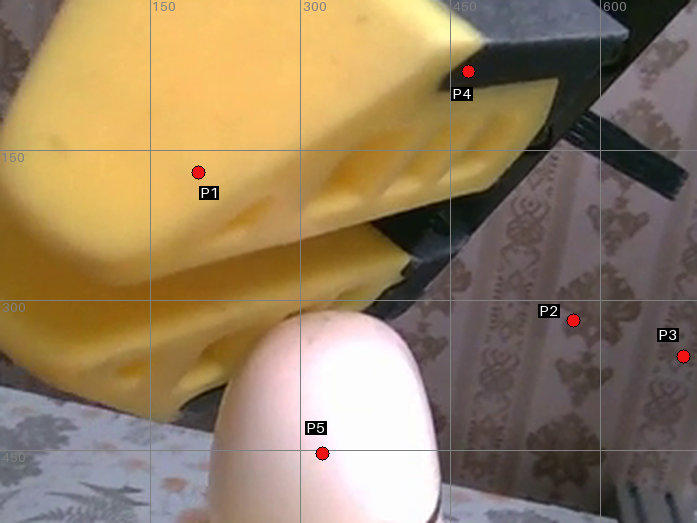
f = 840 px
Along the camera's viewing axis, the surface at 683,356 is 70.4 centimeters out.
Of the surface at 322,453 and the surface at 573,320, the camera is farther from the surface at 573,320.
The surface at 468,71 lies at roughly 7.5 centimeters from the camera.
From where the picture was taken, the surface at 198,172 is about 6.6 centimeters away.
